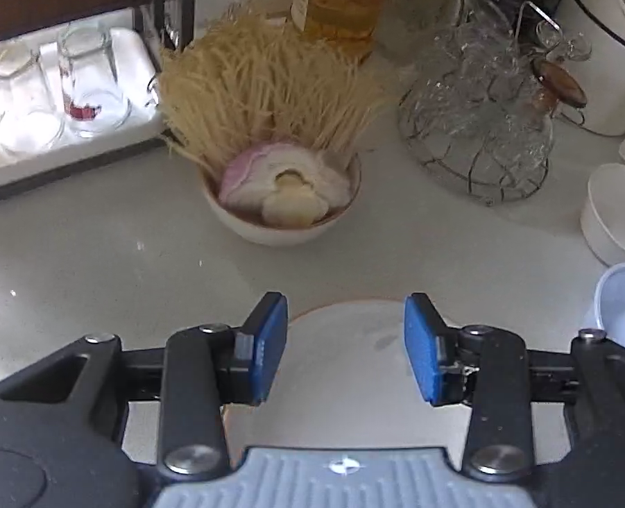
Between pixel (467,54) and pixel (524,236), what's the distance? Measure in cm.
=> 17.9 cm
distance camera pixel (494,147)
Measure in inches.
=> 16.5 in
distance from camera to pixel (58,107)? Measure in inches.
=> 16.1 in
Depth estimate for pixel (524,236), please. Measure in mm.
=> 456 mm
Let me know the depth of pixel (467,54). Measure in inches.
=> 15.0 in
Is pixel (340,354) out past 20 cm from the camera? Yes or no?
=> Yes
